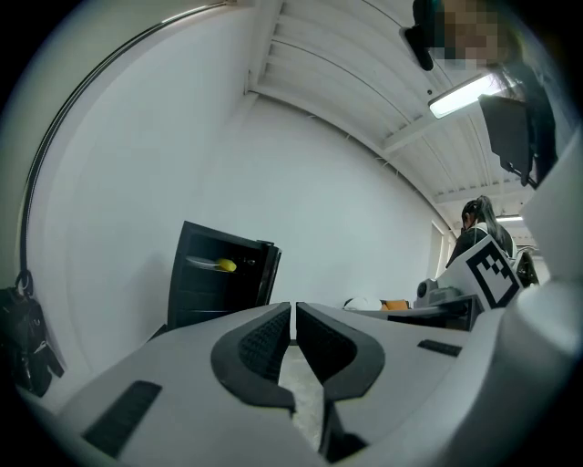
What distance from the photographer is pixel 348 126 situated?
1459mm

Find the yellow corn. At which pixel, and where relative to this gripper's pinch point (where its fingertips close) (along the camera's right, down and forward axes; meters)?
[226,265], offset (-0.327, 0.102, 0.511)

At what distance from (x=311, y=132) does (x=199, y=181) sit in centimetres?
138.8

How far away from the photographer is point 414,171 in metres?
1.876

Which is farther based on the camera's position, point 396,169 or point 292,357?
point 396,169

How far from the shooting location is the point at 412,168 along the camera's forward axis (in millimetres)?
1823

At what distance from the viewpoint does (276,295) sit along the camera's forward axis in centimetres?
126.1

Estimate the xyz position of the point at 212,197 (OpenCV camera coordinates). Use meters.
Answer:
(-0.715, -0.328, 1.118)

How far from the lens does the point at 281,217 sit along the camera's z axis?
4.322 ft

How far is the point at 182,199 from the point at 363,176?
206.3 centimetres

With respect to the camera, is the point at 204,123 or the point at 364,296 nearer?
the point at 204,123

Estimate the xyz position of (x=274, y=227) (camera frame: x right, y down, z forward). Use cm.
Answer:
(-16.6, -6.0, 129.4)

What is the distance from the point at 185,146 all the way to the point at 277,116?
1.191 metres

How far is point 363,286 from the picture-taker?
5.133 feet

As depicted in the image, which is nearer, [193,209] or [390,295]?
[193,209]

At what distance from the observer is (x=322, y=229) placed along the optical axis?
1.444 m

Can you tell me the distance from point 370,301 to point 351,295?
0.842ft

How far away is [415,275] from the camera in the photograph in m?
1.964
